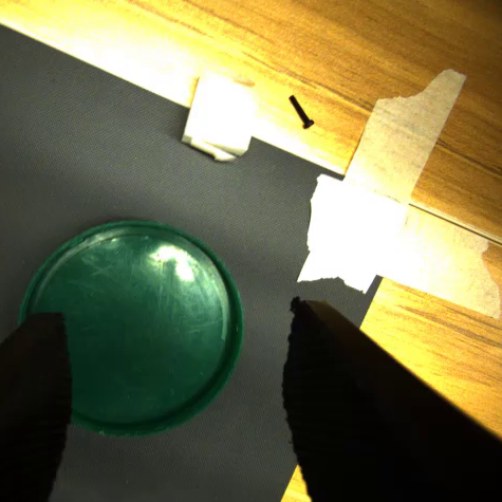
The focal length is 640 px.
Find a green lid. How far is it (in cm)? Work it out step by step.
Location: (147, 300)
Edges: (89, 231), (188, 419)
Size in the image = sqrt((188 - 89)^2 + (419 - 231)^2) = 212 px
Physical size: about 7.5 cm
Distance = focal length * physical size / size in the image = 640 * 7.5 / 212 = 22.6 cm
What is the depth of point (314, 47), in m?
0.230
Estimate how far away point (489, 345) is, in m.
0.254
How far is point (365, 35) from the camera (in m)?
0.233
